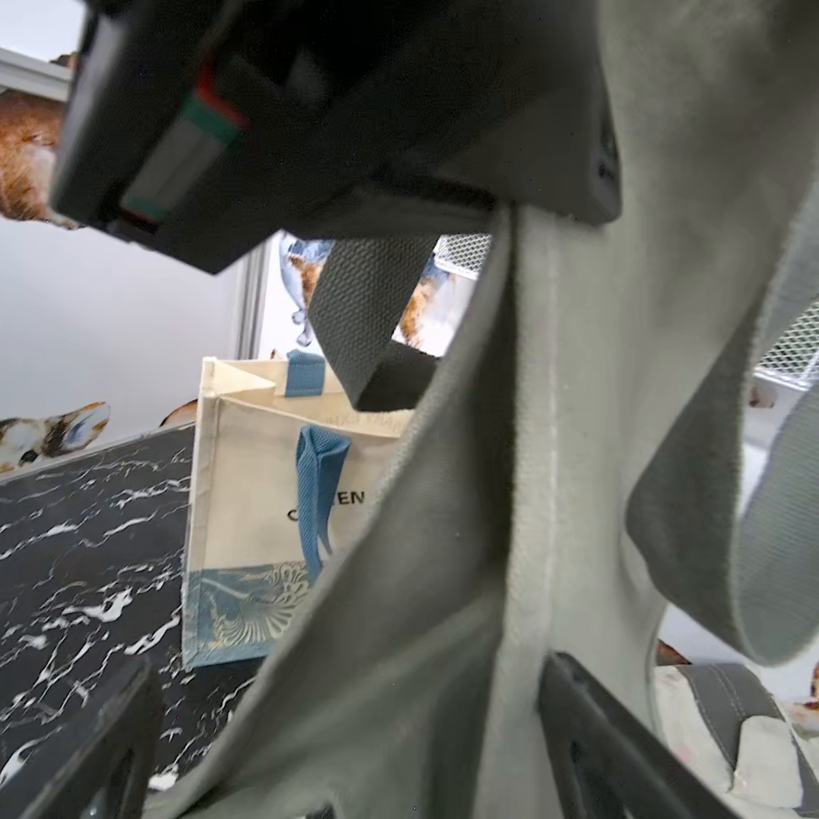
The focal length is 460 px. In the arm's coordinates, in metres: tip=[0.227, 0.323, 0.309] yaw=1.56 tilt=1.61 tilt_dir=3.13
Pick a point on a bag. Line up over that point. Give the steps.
Bag: pixel (293, 456)
Going straight down, the gripper lands: below the picture
Offset right in the picture ≈ -0.032 m
Offset up in the picture ≈ 0.244 m
Picture right, in the arm's axes = (cos(yaw), sin(yaw)) = (cos(1.56), sin(1.56)) = (0.011, 1.000)
Picture up, in the arm's axes = (-sin(yaw), cos(yaw)) = (-1.000, 0.011)
Move = offset right * picture right + offset up * picture up = -0.032 * (0.011, 1.000) + 0.244 * (-1.000, 0.011) = (-0.244, -0.029) m
Goal = tip + move = (0.227, 0.323) + (-0.244, -0.029) = (-0.017, 0.294) m
Distance to move = sqrt((-0.244)^2 + (-0.029)^2) = 0.246 m
Already lined up (within 0.02 m)? 0.246 >= 0.02, so no
